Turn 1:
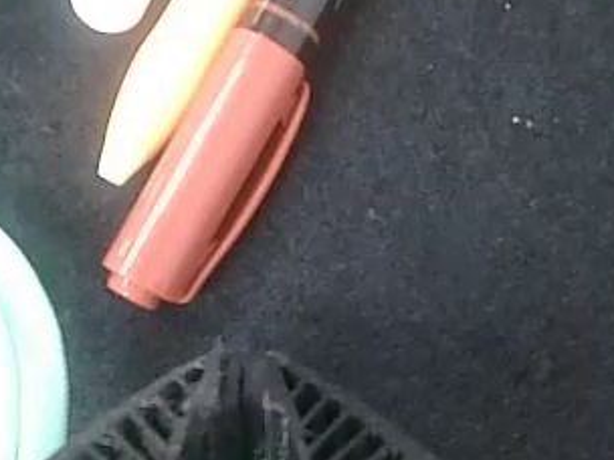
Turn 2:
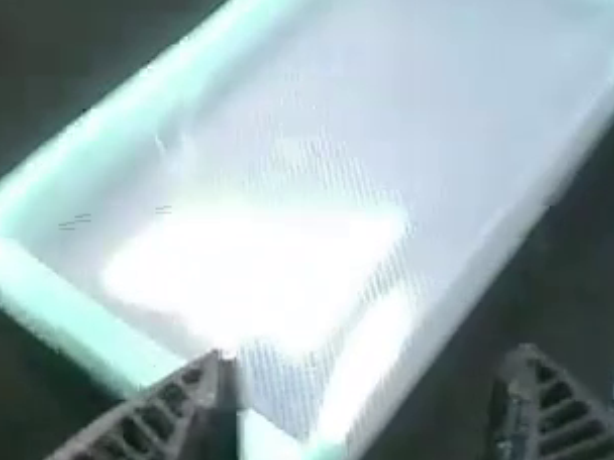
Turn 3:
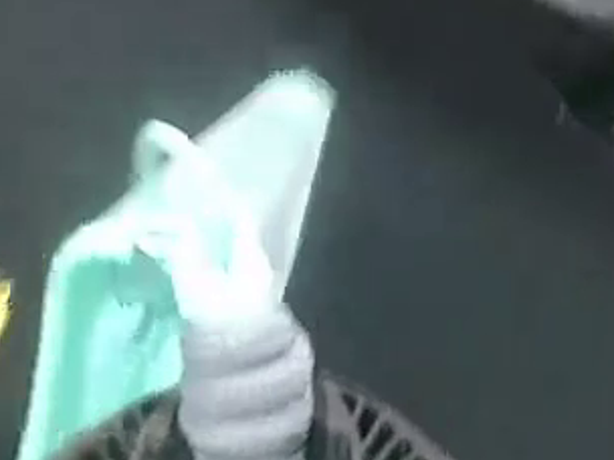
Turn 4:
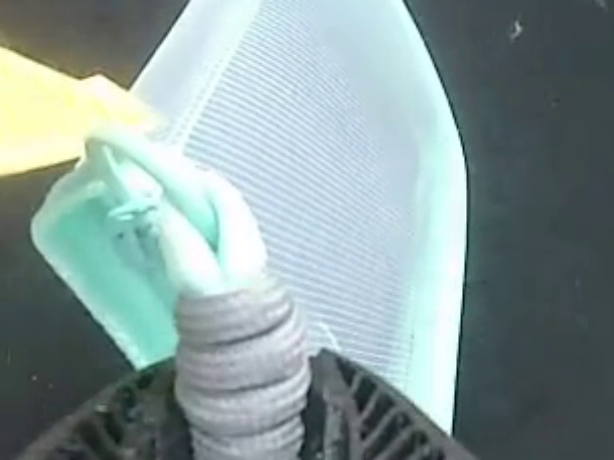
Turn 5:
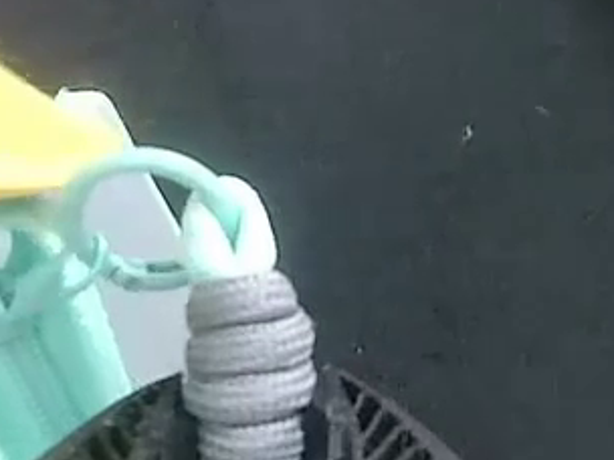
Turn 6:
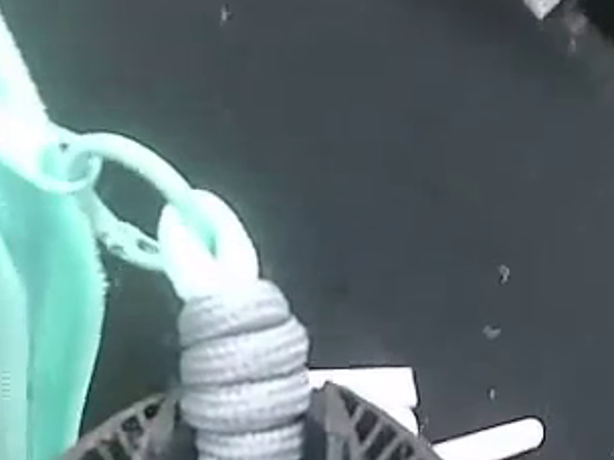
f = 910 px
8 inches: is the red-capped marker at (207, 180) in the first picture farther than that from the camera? No.
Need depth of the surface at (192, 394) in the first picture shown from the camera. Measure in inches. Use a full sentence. Judging by eye, the surface at (192, 394) in the first picture shown is 5 inches from the camera.
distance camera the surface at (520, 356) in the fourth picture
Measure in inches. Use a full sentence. The camera is separated from the surface at (520, 356) in the fourth picture by 14 inches.
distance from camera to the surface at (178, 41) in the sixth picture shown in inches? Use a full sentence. The range from the camera to the surface at (178, 41) in the sixth picture shown is 17 inches.
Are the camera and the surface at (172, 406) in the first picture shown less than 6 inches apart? Yes.
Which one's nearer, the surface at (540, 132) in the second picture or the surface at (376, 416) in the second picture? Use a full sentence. Of the surface at (540, 132) in the second picture and the surface at (376, 416) in the second picture, the one in front from the camera's view is the surface at (376, 416) in the second picture.
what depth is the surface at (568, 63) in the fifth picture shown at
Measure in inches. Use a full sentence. Judging by eye, the surface at (568, 63) in the fifth picture shown is 18 inches from the camera.
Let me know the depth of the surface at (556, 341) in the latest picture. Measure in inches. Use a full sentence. The surface at (556, 341) in the latest picture is at a depth of 17 inches.
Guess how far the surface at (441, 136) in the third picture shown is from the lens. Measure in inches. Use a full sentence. Measured from the camera, the surface at (441, 136) in the third picture shown is 18 inches away.
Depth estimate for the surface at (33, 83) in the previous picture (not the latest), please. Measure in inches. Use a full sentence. The surface at (33, 83) in the previous picture (not the latest) appears at a camera distance of 14 inches.
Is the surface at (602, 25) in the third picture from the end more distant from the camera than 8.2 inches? Yes.
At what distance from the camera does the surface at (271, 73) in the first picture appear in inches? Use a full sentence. Relative to the camera, the surface at (271, 73) in the first picture sits at a depth of 5 inches.
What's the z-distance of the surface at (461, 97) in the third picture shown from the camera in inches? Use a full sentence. The z-distance from the camera to the surface at (461, 97) in the third picture shown is 19 inches.
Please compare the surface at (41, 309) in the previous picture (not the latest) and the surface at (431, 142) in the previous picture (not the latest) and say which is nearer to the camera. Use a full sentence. Of the two, the surface at (41, 309) in the previous picture (not the latest) and the surface at (431, 142) in the previous picture (not the latest), the one nearest the camera is the surface at (41, 309) in the previous picture (not the latest).
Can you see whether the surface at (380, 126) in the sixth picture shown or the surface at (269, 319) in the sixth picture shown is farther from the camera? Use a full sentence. Comparing the surface at (380, 126) in the sixth picture shown with the surface at (269, 319) in the sixth picture shown, the object at greater depth is the surface at (380, 126) in the sixth picture shown.
